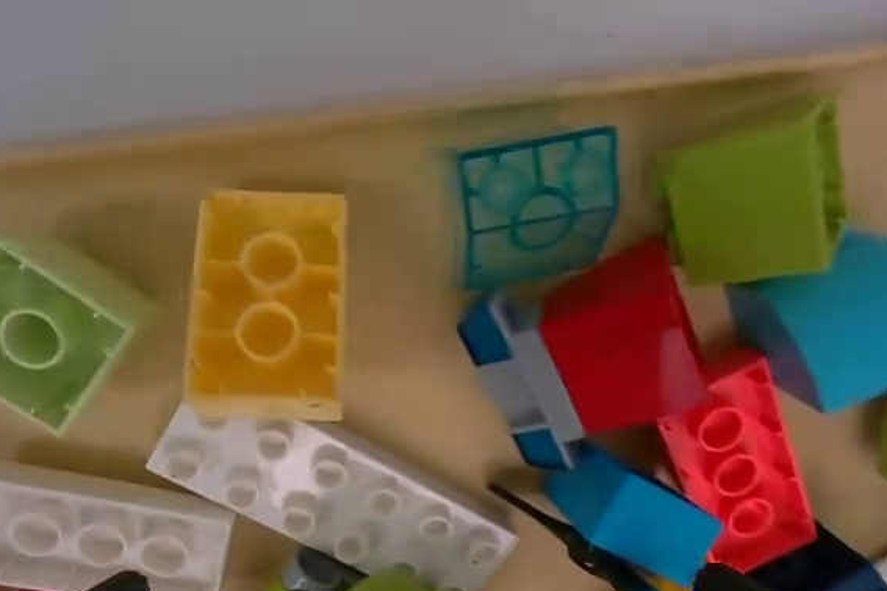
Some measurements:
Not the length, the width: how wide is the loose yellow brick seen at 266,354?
about 3.1 cm

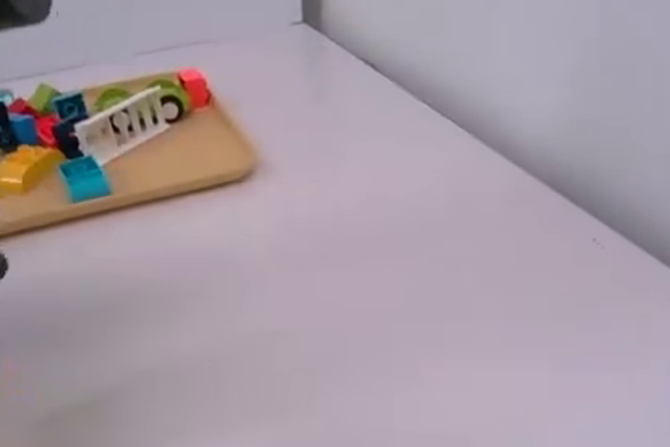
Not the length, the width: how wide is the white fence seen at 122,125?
about 4.1 cm

